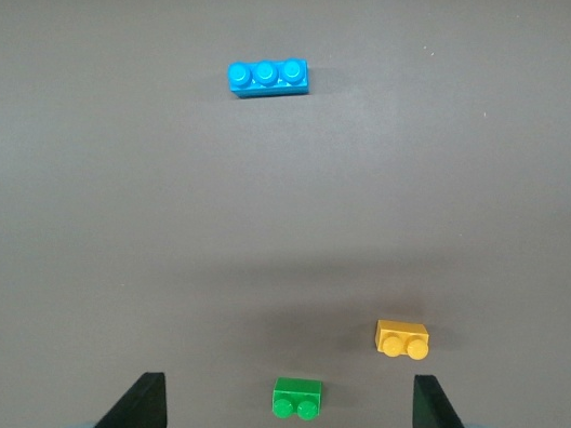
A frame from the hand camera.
Where, left or right, would the yellow block at (397, 338) be in a top-bottom flipped copy of the picture?
Answer: right
Would a left-to-right scan of this photo reach the yellow block at (397, 338) before the blue three-stud brick at (267, 77)?
Answer: no
Suppose the photo is turned upside down. Does the yellow block at (397, 338) end up nearer the top than the blue three-stud brick at (267, 77)?
Answer: yes
Taking rightward in the camera view as positive, is the sideways position of the blue three-stud brick at (267, 77) minus that of the gripper positive or negative?
Answer: negative
If the picture were mirrored top-to-bottom, would the green two-stud brick at (296, 396) then sit nearer the top edge than the blue three-stud brick at (267, 77)?
Answer: yes
